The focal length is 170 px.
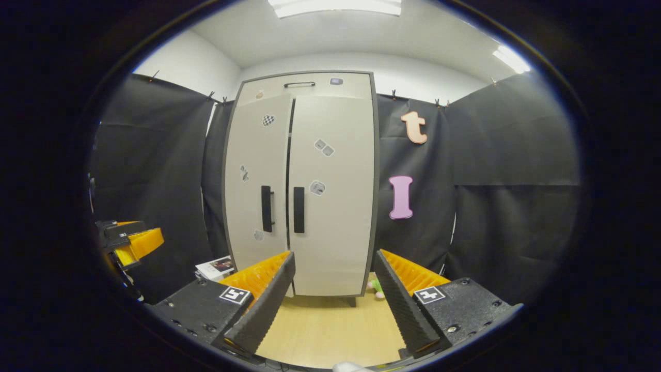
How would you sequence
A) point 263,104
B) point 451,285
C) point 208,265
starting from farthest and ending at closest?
point 208,265 > point 263,104 > point 451,285

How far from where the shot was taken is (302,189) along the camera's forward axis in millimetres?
448

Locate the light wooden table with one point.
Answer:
(330, 330)

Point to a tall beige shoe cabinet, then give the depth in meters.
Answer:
(304, 191), 0.449 meters

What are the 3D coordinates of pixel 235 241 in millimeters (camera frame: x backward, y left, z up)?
(-494, 343, -207)

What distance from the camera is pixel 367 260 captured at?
510 mm

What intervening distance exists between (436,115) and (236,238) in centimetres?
157.3

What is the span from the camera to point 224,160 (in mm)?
489

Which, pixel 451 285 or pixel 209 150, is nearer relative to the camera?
pixel 451 285

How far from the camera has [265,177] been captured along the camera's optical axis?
0.470 meters

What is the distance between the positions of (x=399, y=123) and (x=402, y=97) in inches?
11.93

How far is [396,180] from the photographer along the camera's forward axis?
1049mm

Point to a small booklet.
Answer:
(214,267)

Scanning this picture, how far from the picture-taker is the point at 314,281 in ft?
1.616

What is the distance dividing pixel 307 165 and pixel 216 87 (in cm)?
137.6

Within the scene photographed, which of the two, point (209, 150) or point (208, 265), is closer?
point (208, 265)

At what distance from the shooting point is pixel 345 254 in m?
0.498

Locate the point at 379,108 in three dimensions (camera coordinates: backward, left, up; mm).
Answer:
(-1070, -357, 691)

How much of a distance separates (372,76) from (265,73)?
1334 mm

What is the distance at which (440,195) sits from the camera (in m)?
1.022
